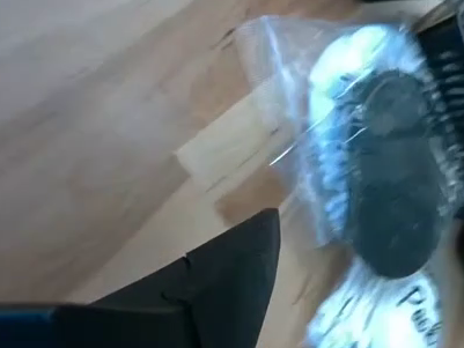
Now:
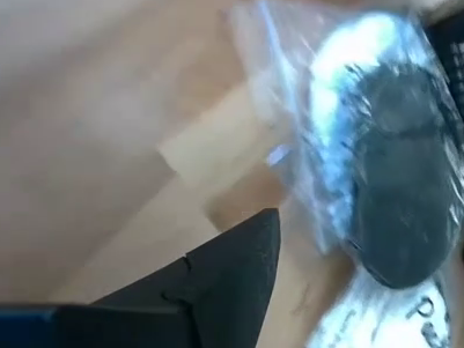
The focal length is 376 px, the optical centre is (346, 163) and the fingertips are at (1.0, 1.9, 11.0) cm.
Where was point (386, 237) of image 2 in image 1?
[380, 231]
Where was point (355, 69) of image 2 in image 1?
[349, 78]
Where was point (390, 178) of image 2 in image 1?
[383, 176]
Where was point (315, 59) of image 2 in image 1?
[312, 69]
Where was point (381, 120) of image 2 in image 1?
[373, 124]
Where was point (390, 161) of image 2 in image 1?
[383, 161]
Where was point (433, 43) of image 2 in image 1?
[422, 50]
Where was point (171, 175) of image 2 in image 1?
[186, 176]
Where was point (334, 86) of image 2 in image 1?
[330, 93]
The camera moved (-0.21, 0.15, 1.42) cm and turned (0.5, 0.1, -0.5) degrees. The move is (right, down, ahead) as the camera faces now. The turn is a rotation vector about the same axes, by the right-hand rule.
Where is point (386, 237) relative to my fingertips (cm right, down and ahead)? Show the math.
In image 1: (380, 231)
Lens distortion: small
Without the rotation = (380, 231) rotated by (-0.5, -0.1, 0.5) degrees = (379, 235)
Parallax in x = 379 − 386 = -7 px, too small to triangulate
Estimated depth ≈ 16.0 cm
Right of the camera = (x − centre x) × depth / focal length = (386 − 346) × 16.0 / 376 = 1.7 cm
Down from the camera = (y − centre y) × depth / focal length = (237 − 163) × 16.0 / 376 = 3.1 cm
From the fingertips = (right, down, depth) − fingertips = (1.7, 3.1, 16.0) − (1.0, 1.9, 11.0) = (0.7, 1.2, 5.0) cm
Would closing now pinch that exact spot? no
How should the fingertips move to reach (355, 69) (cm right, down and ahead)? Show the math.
In image 1: (349, 78)
Lens distortion: small
Without the rotation = (349, 78) rotated by (-0.5, -0.1, 0.5) degrees = (349, 81)
Parallax in y = 81 − 69 = 12 px
Pixels from centre = 81 − 163 = -82 px
Depth = (focal length × move down − pixels from centre × move ahead) / parallax = (376 × 0.15 − (-82) × 1.42) / 12 = (56.4 − (-116.44)) / 12 = 172.84 / 12 = 14.4 cm
Right of the camera = (x − centre x) × depth / focal length = (355 − 346) × 14.4 / 376 = 0.3 cm
Down from the camera = (y − centre y) × depth / focal length = (69 − 163) × 14.4 / 376 = -3.6 cm
From the fingertips = (right, down, depth) − fingertips = (0.3, -3.6, 14.4) − (1.0, 1.9, 11.0) = (-0.7, -5.5, 3.4) cm
Would closing now pinch that exact spot? no
